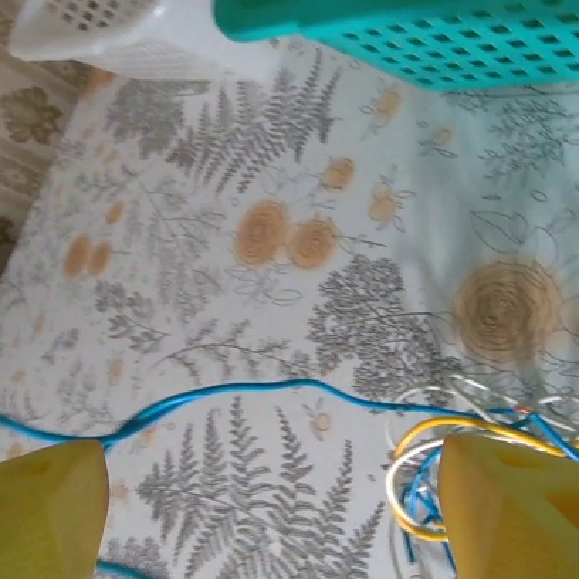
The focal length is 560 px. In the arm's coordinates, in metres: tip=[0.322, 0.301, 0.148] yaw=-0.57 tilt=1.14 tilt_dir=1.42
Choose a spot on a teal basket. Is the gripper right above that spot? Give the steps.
Teal basket: pixel (447, 0)
Where the gripper would land: (544, 517)
Gap right in the image ≈ 0.042 m (measured parallel to the ground, though from here the point appears left of the landing spot)
Gap up in the image ≈ 0.109 m
Image right, in the arm's axes = (cos(yaw), sin(yaw)) = (cos(-0.57), sin(-0.57)) = (0.842, -0.540)
Image up, in the arm's axes = (-sin(yaw), cos(yaw)) = (0.540, 0.842)
Move = gap right × image right + gap up × image up = 0.042 × (0.842, -0.540) + 0.109 × (0.540, 0.842) = (0.094, 0.069) m
Goal = tip + move = (0.322, 0.301) + (0.094, 0.069) = (0.416, 0.370) m
Distance to move = √(0.094² + 0.069²) = 0.117 m
Lined up (within 0.02 m)? 0.117 ≥ 0.02, so no
